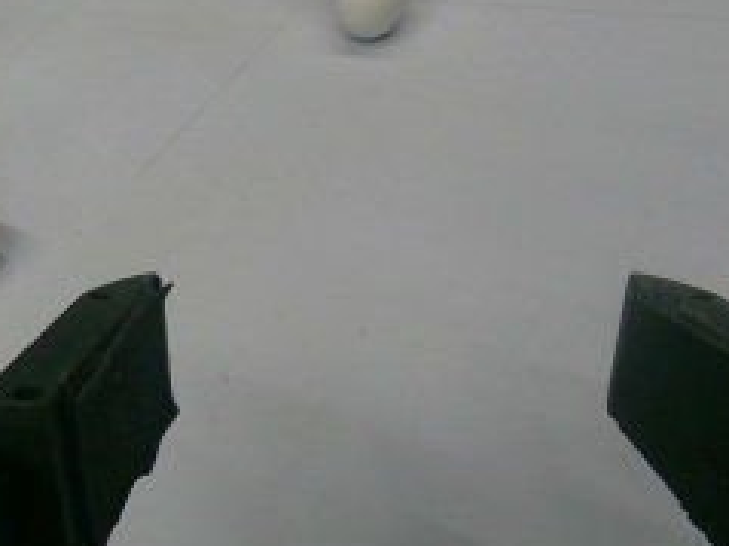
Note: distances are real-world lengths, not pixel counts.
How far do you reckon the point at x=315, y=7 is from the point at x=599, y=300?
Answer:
Just about 19.3 cm.
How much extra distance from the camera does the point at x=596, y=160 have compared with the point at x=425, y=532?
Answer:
By about 7.3 cm.
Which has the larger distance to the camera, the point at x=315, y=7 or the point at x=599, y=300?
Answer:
The point at x=315, y=7 is farther.
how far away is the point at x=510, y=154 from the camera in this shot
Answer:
Maybe 20.8 cm.
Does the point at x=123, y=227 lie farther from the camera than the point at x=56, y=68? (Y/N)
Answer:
N
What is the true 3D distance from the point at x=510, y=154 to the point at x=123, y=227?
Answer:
Estimated: 12.2 cm.
